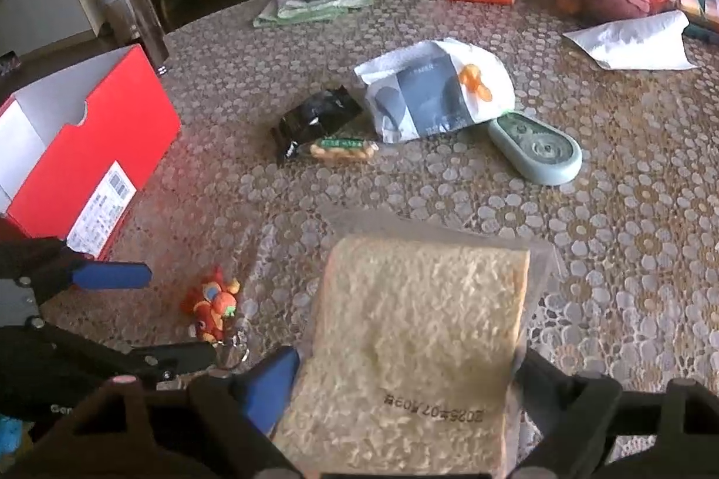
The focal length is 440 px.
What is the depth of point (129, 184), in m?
0.340
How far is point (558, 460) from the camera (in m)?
0.061
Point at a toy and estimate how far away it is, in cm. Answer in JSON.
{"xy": [209, 302], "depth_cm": 25.8}
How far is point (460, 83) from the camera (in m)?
0.314
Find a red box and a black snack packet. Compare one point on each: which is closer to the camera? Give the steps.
Red box: pixel (59, 164), depth ≈ 25.6 cm
Black snack packet: pixel (327, 111), depth ≈ 33.3 cm
Compare the depths: 25.6 < 33.3
Closer to the camera: red box
